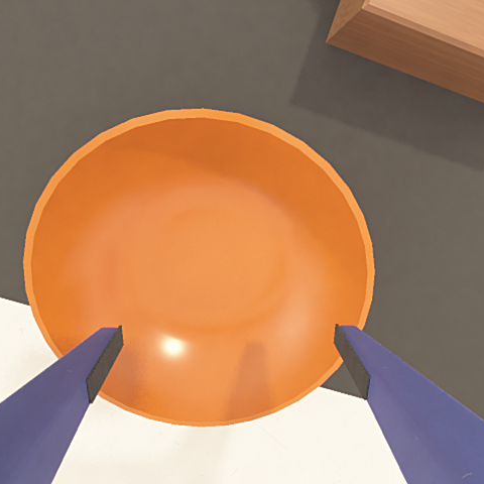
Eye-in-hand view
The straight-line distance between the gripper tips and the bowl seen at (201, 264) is 7.5 cm.
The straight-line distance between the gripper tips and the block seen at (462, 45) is 12.7 cm.
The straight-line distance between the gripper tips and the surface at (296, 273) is 7.7 cm.
